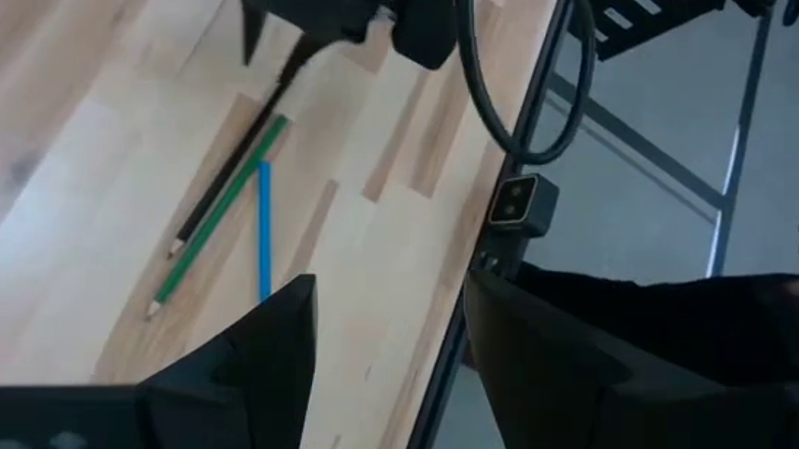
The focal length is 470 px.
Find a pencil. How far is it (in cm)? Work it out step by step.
Location: (203, 233)
Opposite edges: (147, 318), (282, 117)
Apparent span = √((282 − 147)² + (318 − 117)²) = 242 px
True span ≈ 17.2 cm
Depth = focal length × true span ÷ apparent span = 470 × 17.2 ÷ 242 = 33.4 cm
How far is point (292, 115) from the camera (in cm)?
36.8
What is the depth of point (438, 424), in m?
0.375
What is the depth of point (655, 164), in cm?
177.9
